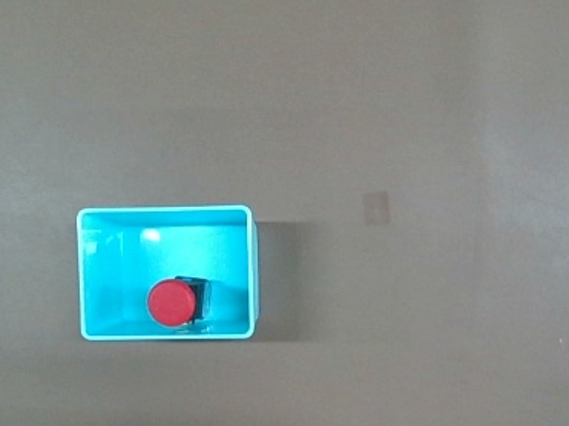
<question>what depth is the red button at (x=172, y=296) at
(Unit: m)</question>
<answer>0.470 m.</answer>
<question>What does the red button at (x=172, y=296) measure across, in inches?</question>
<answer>1.5 in.</answer>
